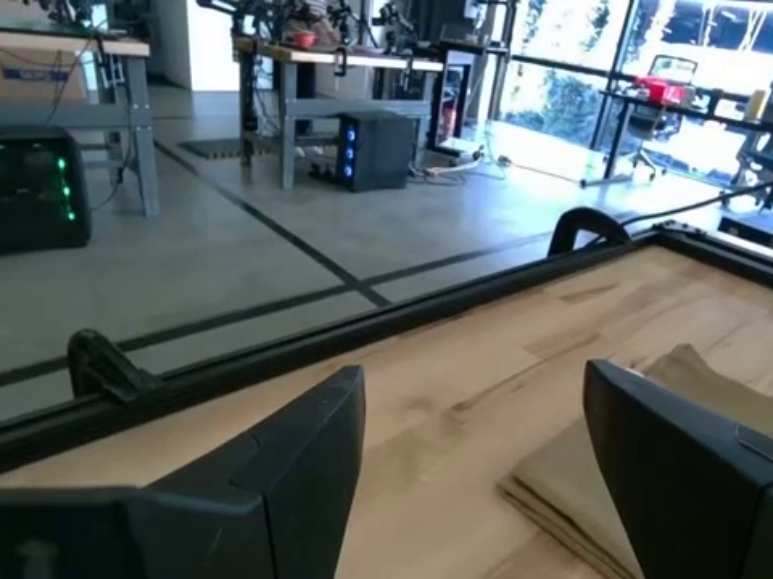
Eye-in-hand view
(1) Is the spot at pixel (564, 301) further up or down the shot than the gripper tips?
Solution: Up.
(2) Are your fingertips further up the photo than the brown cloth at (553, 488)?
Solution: Yes.
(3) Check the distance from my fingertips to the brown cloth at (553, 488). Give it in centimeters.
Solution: 22 cm.
